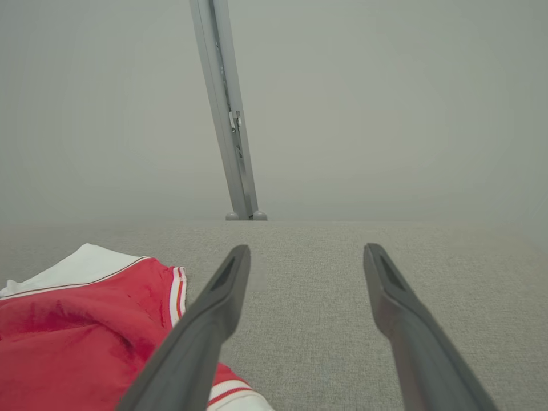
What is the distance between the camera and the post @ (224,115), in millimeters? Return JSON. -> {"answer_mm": 696}
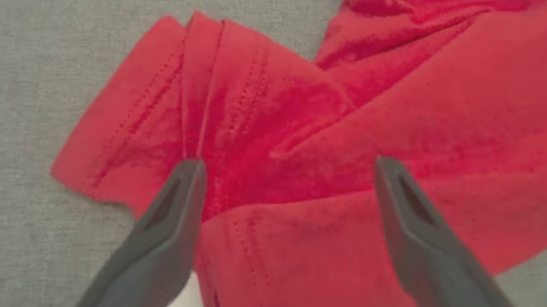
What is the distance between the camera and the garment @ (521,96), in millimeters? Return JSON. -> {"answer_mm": 163}
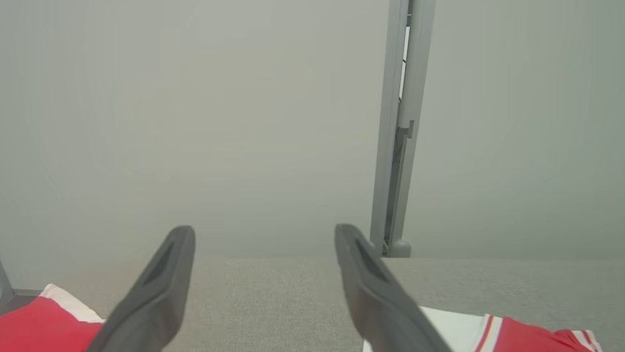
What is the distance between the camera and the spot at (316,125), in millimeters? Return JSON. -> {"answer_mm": 703}
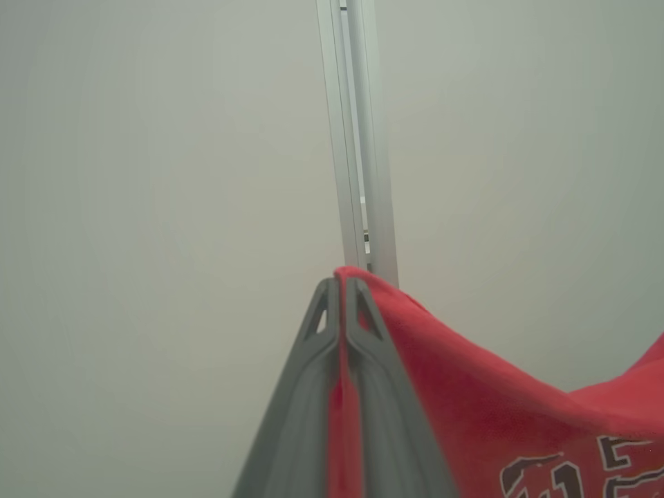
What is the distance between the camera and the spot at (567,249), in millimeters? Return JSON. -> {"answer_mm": 541}
